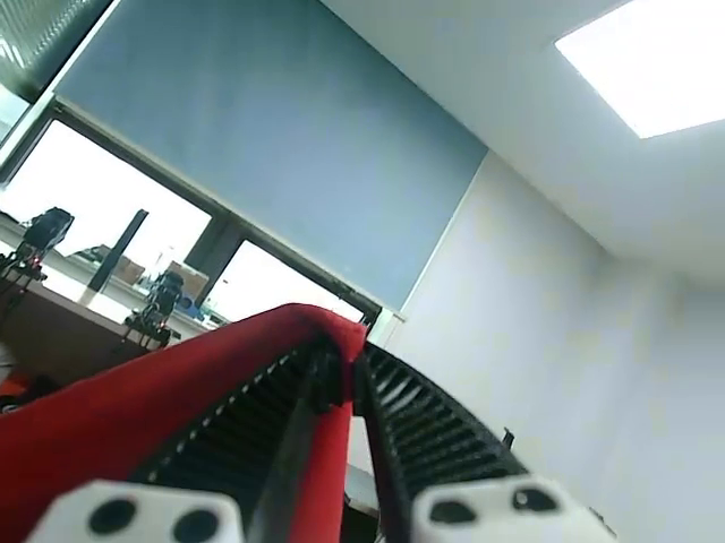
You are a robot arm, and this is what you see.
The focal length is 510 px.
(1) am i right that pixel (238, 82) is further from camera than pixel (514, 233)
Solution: no
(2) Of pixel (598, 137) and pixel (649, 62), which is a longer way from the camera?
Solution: pixel (598, 137)
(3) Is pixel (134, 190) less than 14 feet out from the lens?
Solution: yes
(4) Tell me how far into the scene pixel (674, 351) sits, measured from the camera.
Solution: 9.2 feet
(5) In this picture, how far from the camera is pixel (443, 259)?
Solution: 9.3 feet
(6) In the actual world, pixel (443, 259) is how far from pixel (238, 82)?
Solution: 4.5 feet
